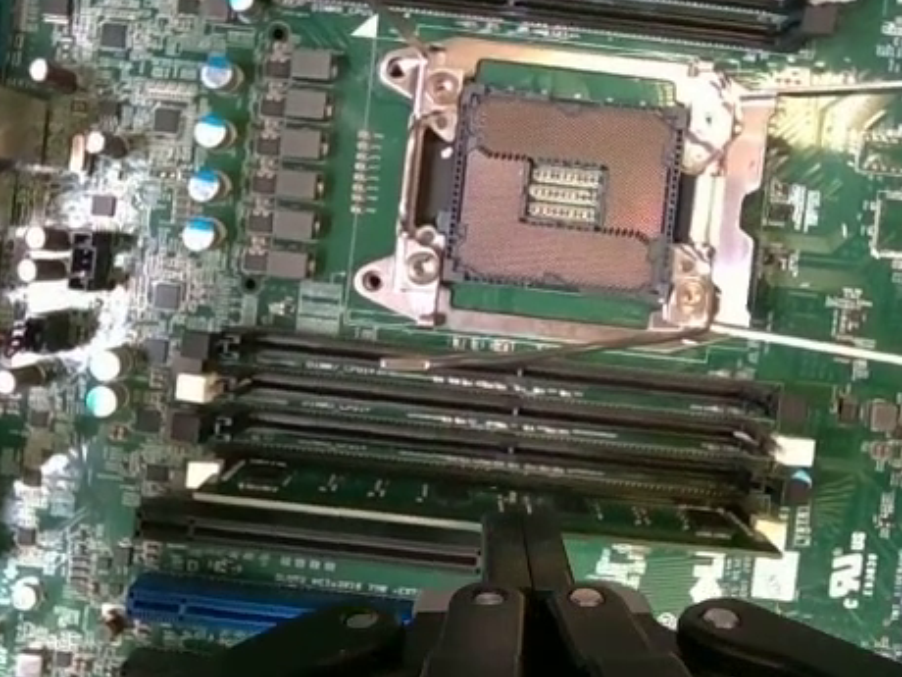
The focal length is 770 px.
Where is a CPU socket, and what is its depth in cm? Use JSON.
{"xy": [536, 191], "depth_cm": 20.4}
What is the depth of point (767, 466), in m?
0.20
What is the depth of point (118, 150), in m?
0.20
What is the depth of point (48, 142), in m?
0.20
